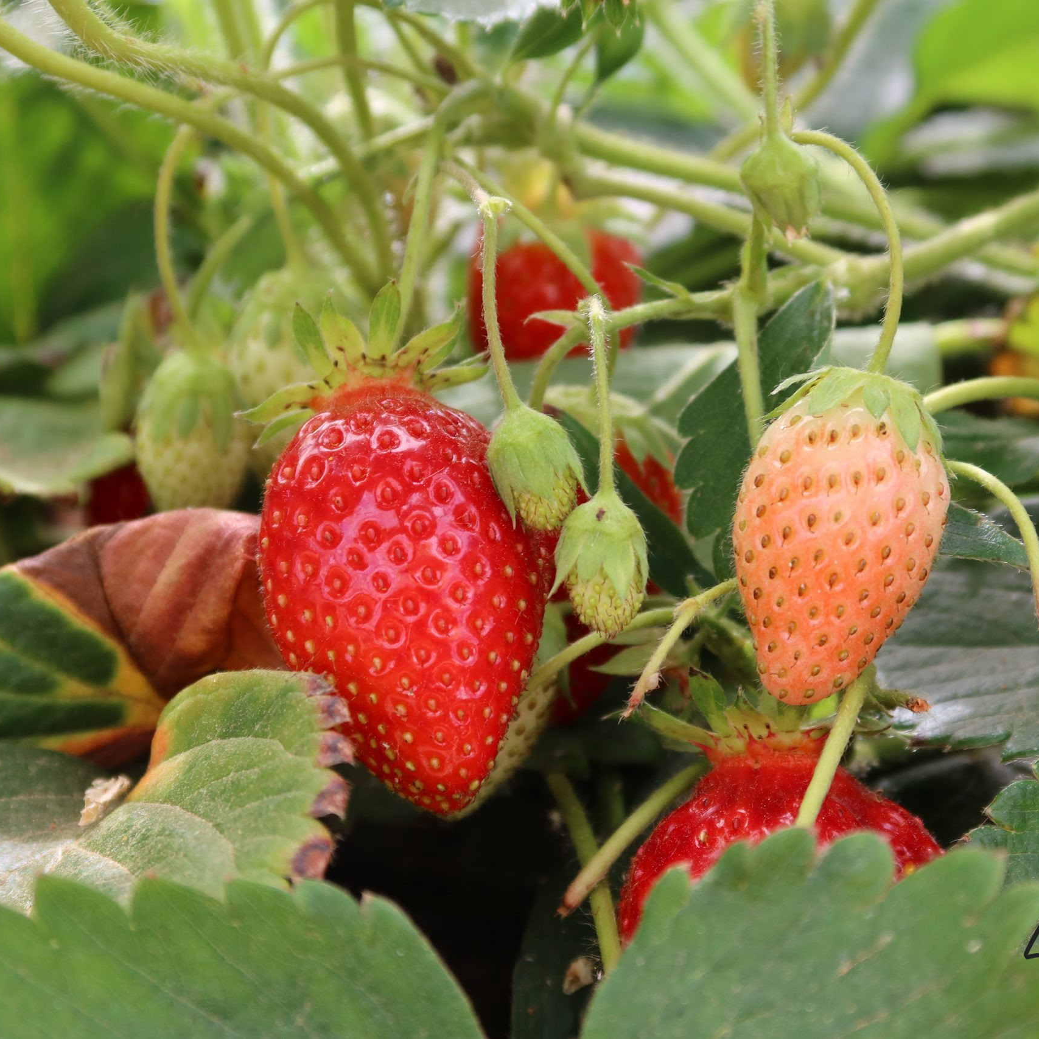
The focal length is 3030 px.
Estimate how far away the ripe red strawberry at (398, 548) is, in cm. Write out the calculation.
Opposite edges: (296, 308), (484, 779)
Real size: about 4.8 cm
Apparent size = sqrt((484 - 296)^2 + (779 - 308)^2) = 507 px
Distance from the camera = focal length * real size / apparent size = 3030 * 4.8 / 507 = 28.7 cm
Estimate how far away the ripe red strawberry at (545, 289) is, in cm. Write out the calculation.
Opposite edges: (468, 294), (640, 294)
Real size: about 2.1 cm
Apparent size = 640 - 468 = 172 px
Distance from the camera = focal length * real size / apparent size = 3030 * 2.1 / 172 = 37.0 cm
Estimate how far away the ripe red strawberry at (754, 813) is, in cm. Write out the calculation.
Opposite edges: (618, 924), (940, 847)
Real size: about 3.1 cm
Apparent size = sqrt((940 - 618)^2 + (924 - 847)^2) = 331 px
Distance from the camera = focal length * real size / apparent size = 3030 * 3.1 / 331 = 28.4 cm
